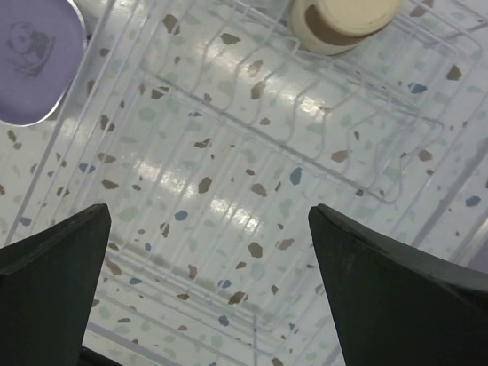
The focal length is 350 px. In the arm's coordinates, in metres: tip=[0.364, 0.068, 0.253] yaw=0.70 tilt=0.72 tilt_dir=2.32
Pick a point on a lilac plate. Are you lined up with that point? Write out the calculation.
Lilac plate: at (7, 35)
Spot straight below the gripper: (219, 150)
Gap right in the picture ≈ -0.227 m
Gap up in the picture ≈ 0.123 m
Picture right, in the arm's axes = (cos(yaw), sin(yaw)) = (cos(0.70), sin(0.70)) = (0.765, 0.644)
Picture up, in the arm's axes = (-sin(yaw), cos(yaw)) = (-0.644, 0.765)
Move = gap right × picture right + gap up × picture up = -0.227 × (0.765, 0.644) + 0.123 × (-0.644, 0.765) = (-0.253, -0.052) m
Goal = tip + move = (0.364, 0.068) + (-0.253, -0.052) = (0.111, 0.016) m
Length of the move = √((-0.253)² + (-0.052)²) = 0.258 m
Lined up (within 0.02 m)? 0.258 ≥ 0.02, so no
